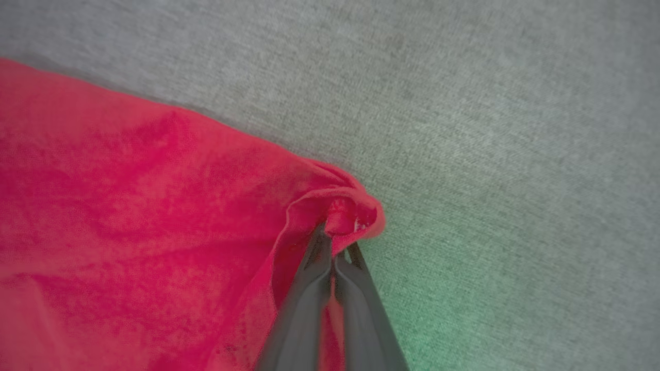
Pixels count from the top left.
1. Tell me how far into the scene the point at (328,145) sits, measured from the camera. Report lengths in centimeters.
9.4 centimetres.
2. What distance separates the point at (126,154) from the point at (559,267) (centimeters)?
16.8 centimetres.
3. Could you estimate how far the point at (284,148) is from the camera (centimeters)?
9.3 centimetres.
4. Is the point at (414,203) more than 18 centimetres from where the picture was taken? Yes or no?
No.
